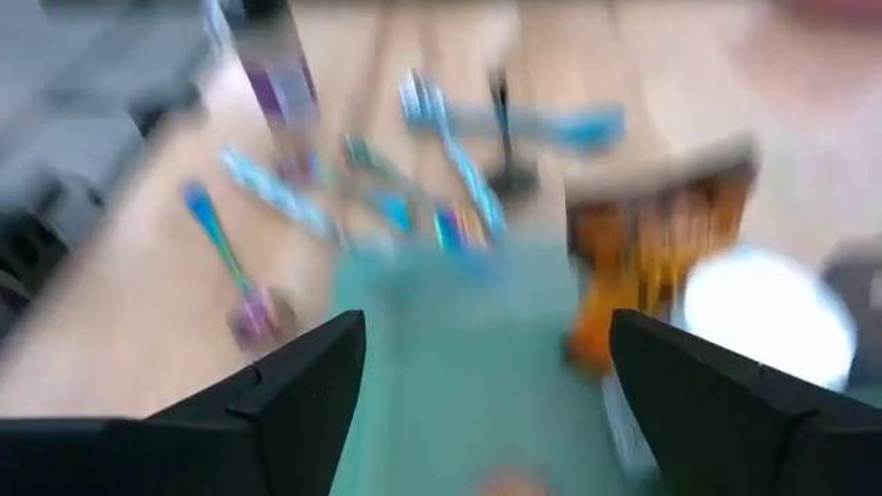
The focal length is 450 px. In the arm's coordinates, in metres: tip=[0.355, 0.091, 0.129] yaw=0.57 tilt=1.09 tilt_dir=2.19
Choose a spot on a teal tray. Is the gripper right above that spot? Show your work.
Teal tray: at (476, 408)
Where the gripper would land: (490, 478)
Error right in the picture ~ -0.005 m
Error up in the picture ~ 0.033 m
Picture right, in the arm's axes = (cos(yaw), sin(yaw)) = (cos(0.57), sin(0.57)) = (0.842, 0.540)
Picture up, in the arm's axes = (-sin(yaw), cos(yaw)) = (-0.540, 0.842)
Move = error right * picture right + error up * picture up = -0.005 * (0.842, 0.540) + 0.033 * (-0.540, 0.842) = (-0.022, 0.025) m
Goal = tip + move = (0.355, 0.091) + (-0.022, 0.025) = (0.333, 0.116) m
Distance to move = sqrt((-0.022)**2 + 0.025**2) = 0.033 m
Lined up (within 0.02 m)? 0.033 >= 0.02, so no
